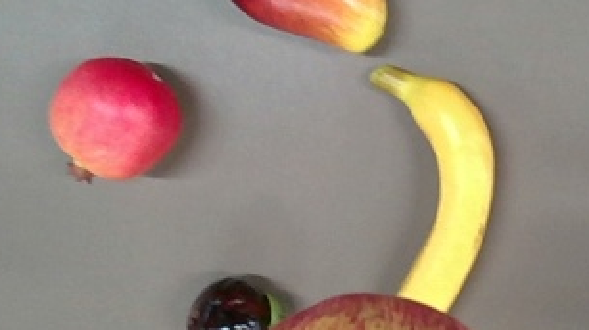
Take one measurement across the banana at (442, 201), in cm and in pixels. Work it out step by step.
Real size ≈ 15.0 cm
Opposite edges: (427, 76), (455, 298)
Size in the image = √((455 - 427)² + (298 - 76)²) = 224 px
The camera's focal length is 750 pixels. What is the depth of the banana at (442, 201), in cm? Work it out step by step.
Distance from the camera = focal length × real size / size in the image = 750 × 15.0 / 224 = 50.2 cm
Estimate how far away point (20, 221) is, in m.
0.547
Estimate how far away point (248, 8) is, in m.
0.464
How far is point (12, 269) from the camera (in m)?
0.555
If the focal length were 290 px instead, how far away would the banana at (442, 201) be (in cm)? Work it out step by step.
Distance from the camera = focal length × real size / size in the image = 290 × 15.0 / 224 = 19.4 cm
